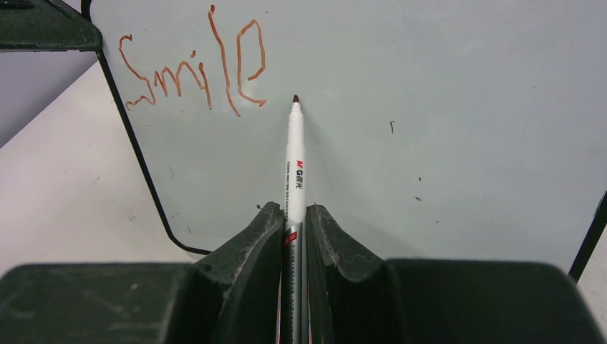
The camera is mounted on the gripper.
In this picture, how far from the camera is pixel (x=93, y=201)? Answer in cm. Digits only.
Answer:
36.1
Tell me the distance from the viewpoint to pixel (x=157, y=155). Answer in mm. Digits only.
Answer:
237
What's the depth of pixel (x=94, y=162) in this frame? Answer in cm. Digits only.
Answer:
39.2
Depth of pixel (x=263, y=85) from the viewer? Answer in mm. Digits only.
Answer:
182
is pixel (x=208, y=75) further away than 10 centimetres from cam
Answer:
Yes
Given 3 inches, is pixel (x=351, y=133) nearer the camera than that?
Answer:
No
